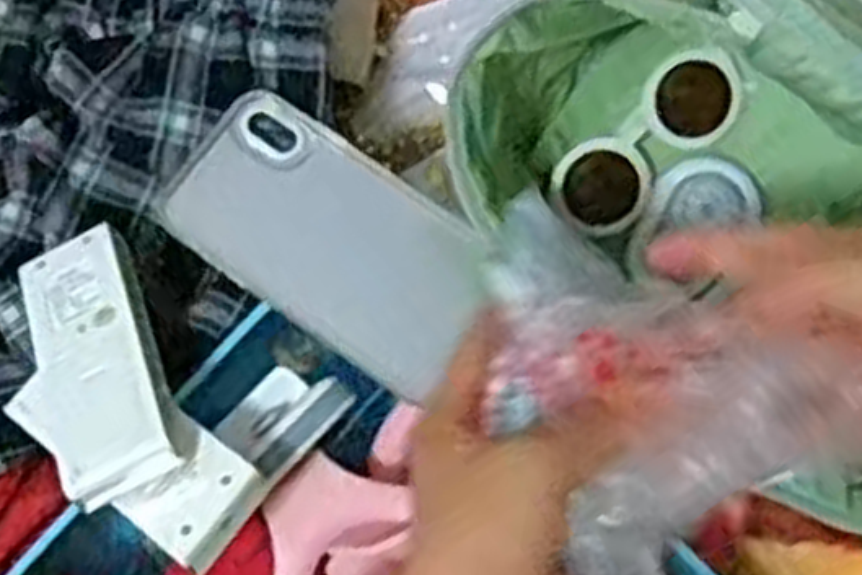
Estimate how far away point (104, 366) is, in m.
0.523
